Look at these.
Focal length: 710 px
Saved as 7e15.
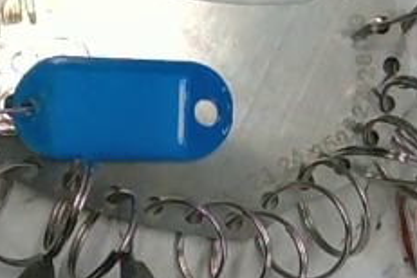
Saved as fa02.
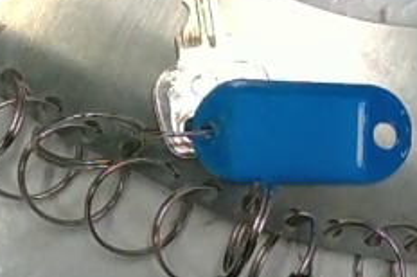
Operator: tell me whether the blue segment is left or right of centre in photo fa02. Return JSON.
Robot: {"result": "right"}
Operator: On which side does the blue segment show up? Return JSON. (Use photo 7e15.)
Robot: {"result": "left"}
